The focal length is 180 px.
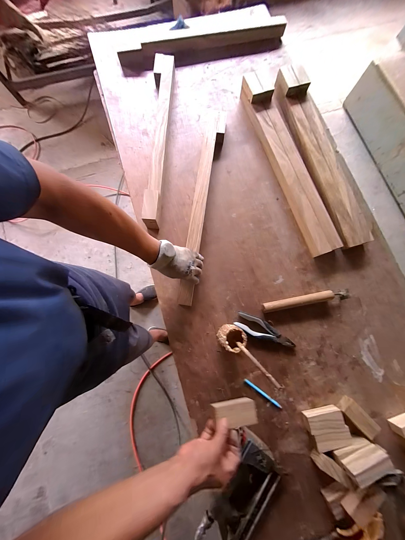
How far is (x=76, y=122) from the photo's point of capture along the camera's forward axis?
1.82 m

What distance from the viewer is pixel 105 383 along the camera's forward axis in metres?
1.27

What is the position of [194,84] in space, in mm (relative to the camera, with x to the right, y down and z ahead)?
(-33, -815, 803)

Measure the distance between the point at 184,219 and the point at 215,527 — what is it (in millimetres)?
2079

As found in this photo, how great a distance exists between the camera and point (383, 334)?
607 mm

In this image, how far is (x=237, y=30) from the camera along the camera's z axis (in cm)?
80.3

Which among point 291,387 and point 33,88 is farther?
point 33,88

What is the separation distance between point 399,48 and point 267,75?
1907 millimetres

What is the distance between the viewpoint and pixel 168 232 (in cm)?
64.4

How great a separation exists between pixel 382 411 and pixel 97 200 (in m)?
0.96

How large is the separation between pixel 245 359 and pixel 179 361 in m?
0.20

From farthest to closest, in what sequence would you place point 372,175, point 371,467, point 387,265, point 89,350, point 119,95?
1. point 372,175
2. point 119,95
3. point 387,265
4. point 371,467
5. point 89,350

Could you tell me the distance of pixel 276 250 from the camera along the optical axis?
64.7cm

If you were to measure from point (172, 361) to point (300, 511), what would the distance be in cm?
94.0

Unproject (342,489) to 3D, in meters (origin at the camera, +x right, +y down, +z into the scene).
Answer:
(0.385, 0.602, 0.502)

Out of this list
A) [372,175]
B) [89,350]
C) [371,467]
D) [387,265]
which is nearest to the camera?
[89,350]

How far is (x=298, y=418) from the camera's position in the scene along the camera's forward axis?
0.54 metres

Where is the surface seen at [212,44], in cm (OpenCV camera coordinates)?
(4.2, -100.2, 81.3)

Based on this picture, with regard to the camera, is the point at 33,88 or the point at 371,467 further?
the point at 33,88

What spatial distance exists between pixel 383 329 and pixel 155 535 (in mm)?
1881

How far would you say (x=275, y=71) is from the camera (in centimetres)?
80.5

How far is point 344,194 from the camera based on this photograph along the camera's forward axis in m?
0.64
